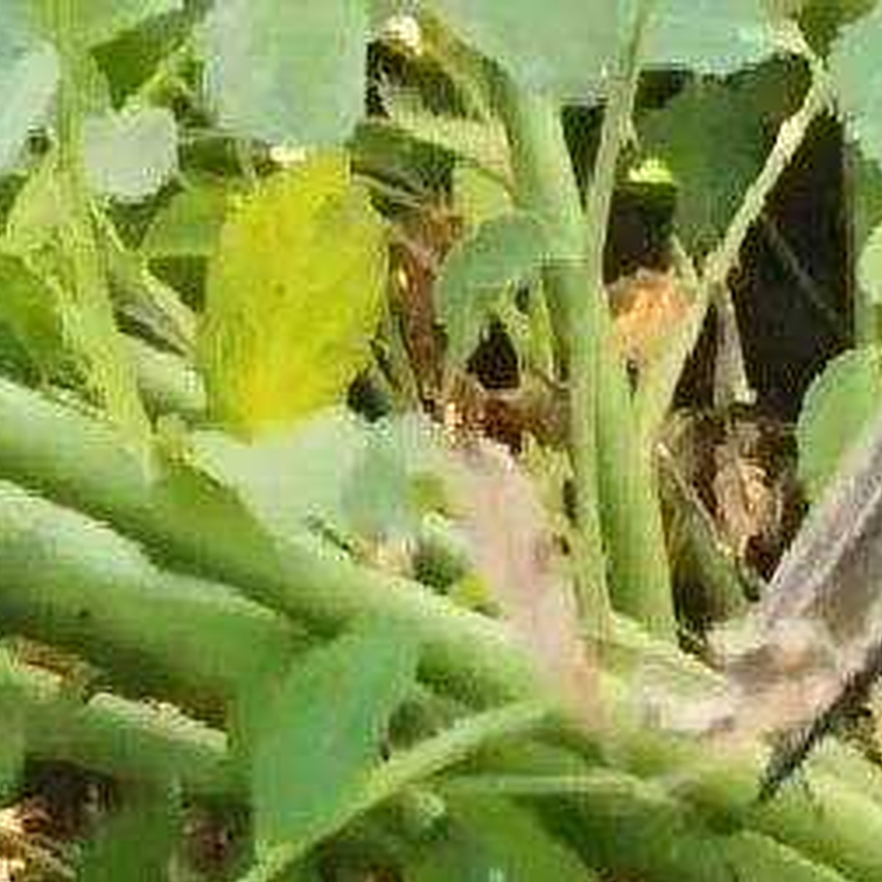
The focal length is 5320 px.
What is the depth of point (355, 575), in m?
0.473
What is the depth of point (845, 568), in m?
0.479
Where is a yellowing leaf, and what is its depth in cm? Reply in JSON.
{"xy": [292, 295], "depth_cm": 46.8}
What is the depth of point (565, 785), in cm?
47.9
